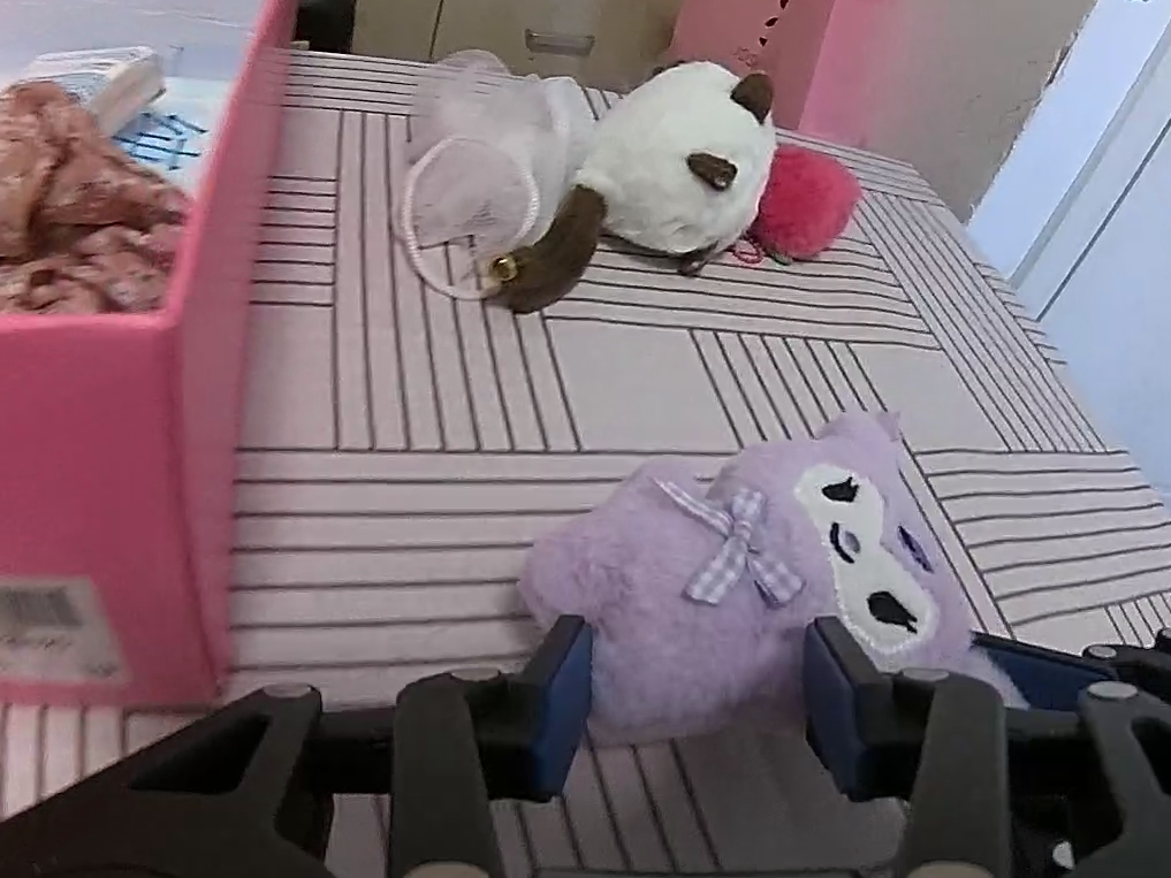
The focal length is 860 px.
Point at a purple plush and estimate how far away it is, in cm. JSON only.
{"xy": [697, 585], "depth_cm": 16.5}
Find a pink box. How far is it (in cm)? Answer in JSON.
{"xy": [58, 459], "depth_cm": 9.3}
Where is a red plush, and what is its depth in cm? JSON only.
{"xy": [812, 195], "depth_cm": 36.0}
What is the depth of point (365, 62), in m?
0.38
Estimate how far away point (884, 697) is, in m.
0.11
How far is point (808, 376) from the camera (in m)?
0.32
